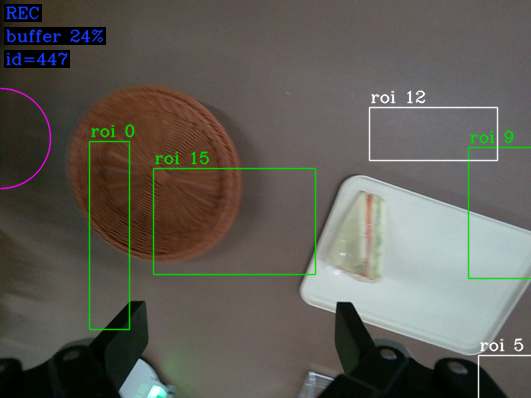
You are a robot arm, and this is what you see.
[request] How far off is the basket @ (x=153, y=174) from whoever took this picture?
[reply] 22.3 inches
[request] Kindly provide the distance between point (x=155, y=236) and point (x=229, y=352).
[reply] 11.6 inches
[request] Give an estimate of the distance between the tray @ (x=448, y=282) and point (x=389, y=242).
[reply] 5.4 inches
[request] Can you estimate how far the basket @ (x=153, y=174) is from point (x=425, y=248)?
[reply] 19.8 inches
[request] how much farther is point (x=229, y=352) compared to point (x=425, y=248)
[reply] 3.9 inches
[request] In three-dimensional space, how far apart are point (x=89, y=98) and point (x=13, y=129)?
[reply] 6.4 inches
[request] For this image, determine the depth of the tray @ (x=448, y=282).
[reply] 23.2 inches
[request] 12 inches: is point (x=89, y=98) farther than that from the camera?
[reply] yes
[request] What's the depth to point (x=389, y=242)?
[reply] 22.7 inches
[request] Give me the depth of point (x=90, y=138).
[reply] 21.0 inches
